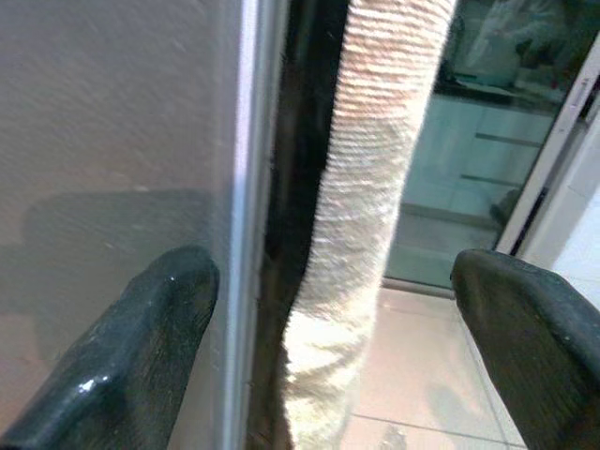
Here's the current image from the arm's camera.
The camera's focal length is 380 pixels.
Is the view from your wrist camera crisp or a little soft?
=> The view is a little soft and grainy, with some blur.
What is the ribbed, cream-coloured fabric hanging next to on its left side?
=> A grey panel with a metallic edge
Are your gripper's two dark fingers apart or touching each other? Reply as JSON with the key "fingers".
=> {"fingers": "apart"}
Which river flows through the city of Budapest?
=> The Danube flows through Budapest.
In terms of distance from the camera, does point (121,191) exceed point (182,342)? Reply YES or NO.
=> YES
